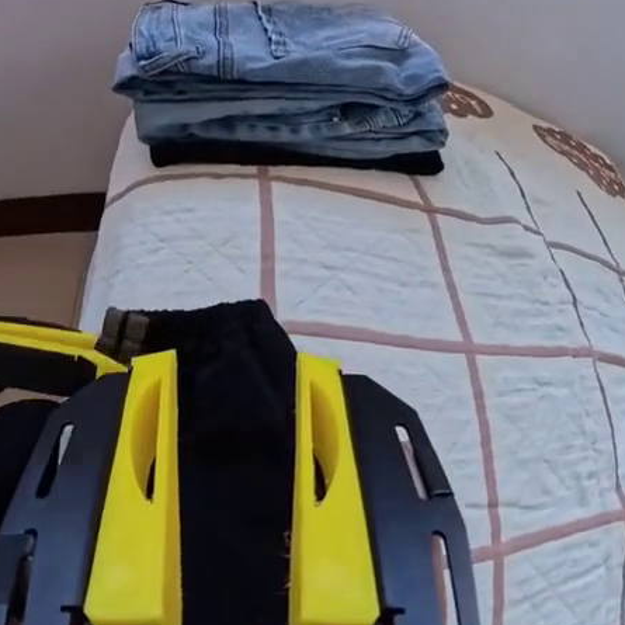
Operator: camera to the spot at pixel (275, 113) distance pls
Robot: about 15.5 inches
Operator: Checking: how far is the spot at pixel (413, 285) from my camera right now?
Robot: about 15.3 inches
Operator: Could you figure out which of the spot at pixel (538, 155) and the spot at pixel (471, 200) is farther away?
Robot: the spot at pixel (538, 155)
Operator: What depth would a depth sensor at the camera report for the spot at pixel (322, 145)?
Robot: about 17.2 inches
